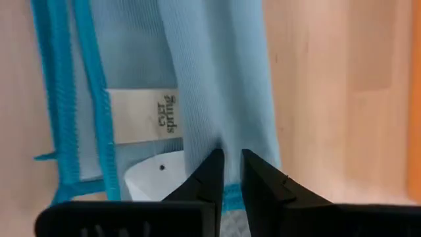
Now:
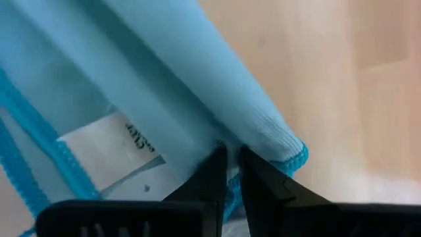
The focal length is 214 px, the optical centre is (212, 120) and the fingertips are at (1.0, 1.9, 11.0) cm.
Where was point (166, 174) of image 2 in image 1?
[179, 161]
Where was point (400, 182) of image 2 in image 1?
[370, 188]
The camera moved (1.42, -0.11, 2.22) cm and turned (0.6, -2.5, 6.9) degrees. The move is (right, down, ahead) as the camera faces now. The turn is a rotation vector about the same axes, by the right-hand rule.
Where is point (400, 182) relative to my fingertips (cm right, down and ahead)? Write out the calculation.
Same point in image 1: (370, 188)
Lens distortion: small
Corrected for the turn = (370, 188) rotated by (-0.6, 2.5, -6.9) degrees = (393, 172)
Disparity in y = 172 - 182 = -10 px
Pixels from centre = 172 - 120 = 52 px
Depth = (focal length * move down - pixels from centre * move ahead) / disparity = (214 * (-0.11) - 52 * 2.22) / (-10) = (-23.54 - 115.44) / (-10) = -138.98 / (-10) = 13.9 cm
Right of the camera: about 12.4 cm
Down from the camera: about 4.1 cm
From the fingertips = (right, down, depth) - fingertips = (12.4, 4.1, 13.9) - (1.0, 1.9, 11.0) = (11.4, 2.2, 2.9) cm
Between the fingers? no
